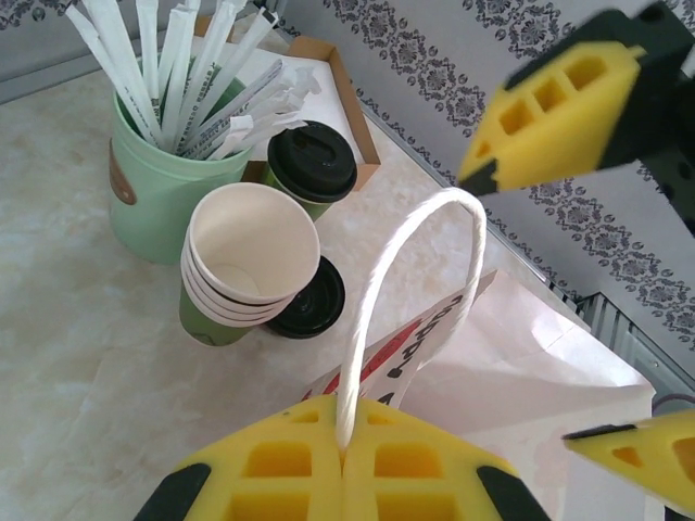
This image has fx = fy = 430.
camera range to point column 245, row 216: 12.6 in
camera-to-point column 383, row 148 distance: 24.8 in
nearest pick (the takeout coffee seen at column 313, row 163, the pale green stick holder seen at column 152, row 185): the pale green stick holder
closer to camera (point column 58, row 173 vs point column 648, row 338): point column 58, row 173
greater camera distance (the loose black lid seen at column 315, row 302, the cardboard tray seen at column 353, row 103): the cardboard tray
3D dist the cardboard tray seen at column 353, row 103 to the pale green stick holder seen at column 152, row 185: 13.2 in
